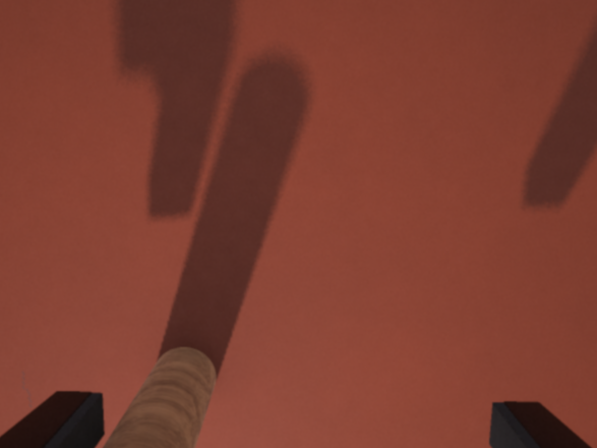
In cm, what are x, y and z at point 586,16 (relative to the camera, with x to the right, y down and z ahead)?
(7.9, -5.7, 12.6)

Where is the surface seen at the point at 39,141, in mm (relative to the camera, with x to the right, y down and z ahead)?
(-72, -23, 127)

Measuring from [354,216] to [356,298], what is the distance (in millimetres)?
25

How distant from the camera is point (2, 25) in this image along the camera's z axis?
123mm

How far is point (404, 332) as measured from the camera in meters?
0.138

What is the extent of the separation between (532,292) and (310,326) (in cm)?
6.7

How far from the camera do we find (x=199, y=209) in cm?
13.1

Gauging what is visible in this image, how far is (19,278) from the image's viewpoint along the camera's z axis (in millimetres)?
133

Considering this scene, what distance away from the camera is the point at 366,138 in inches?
5.10

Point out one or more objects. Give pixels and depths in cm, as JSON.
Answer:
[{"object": "cylinder", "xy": [164, 413], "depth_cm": 10.2}]

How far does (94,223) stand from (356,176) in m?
0.076

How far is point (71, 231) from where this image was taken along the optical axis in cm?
13.1

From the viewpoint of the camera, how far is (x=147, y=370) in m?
0.138

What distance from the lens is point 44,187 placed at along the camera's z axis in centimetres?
12.9

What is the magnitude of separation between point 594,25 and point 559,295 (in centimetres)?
7.7
